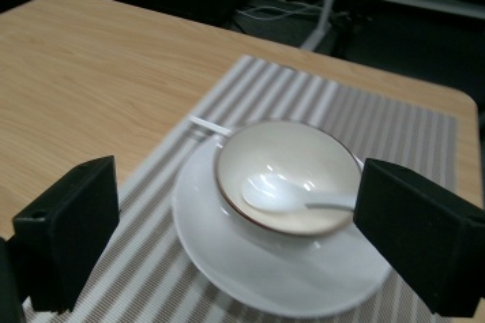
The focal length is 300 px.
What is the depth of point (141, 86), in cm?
42.2
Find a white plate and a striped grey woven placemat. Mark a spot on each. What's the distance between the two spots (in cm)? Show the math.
White plate: pixel (297, 277), depth ≈ 24.2 cm
Striped grey woven placemat: pixel (147, 286), depth ≈ 24.2 cm
Gap in the image plane ≈ 12.3 cm
Depth gap = 24.2 - 24.2 = 0.0 cm
Total distance = √(gap in the image plane² + depth gap²) = √(12.3² + 0.0²) = 12.3 cm
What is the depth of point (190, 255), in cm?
23.8
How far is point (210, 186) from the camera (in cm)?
30.0
